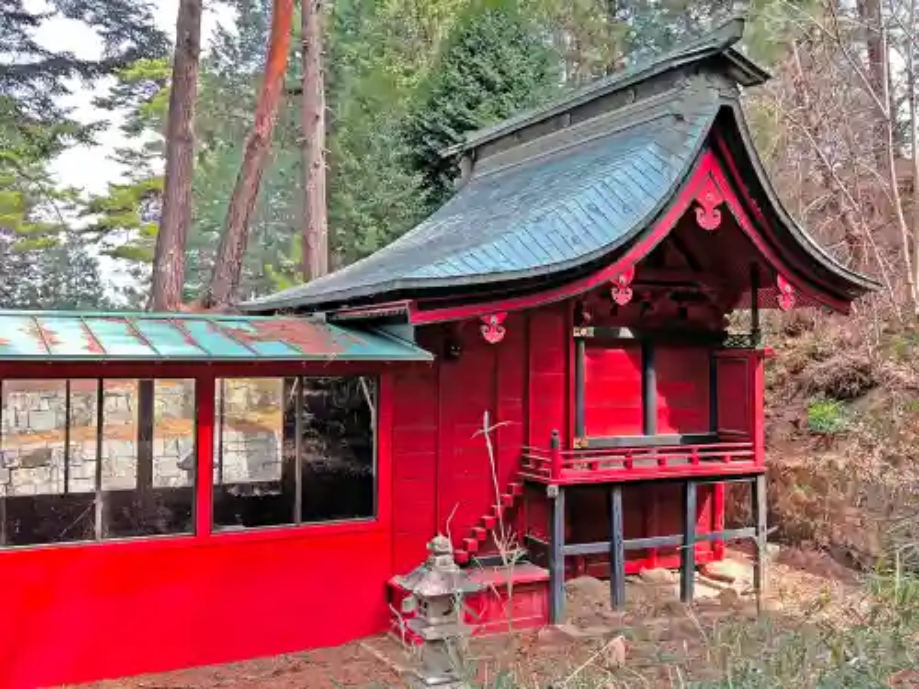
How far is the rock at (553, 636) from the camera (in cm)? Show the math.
Edges: (536, 637), (573, 637)
Actual span ≈ 32.1 cm
Span in pixels = 573 - 536 = 37 px
Focal length ≈ 790 px
Depth = focal length · actual span / span in pixels = 790 · 32.1 / 37 = 685.4 cm
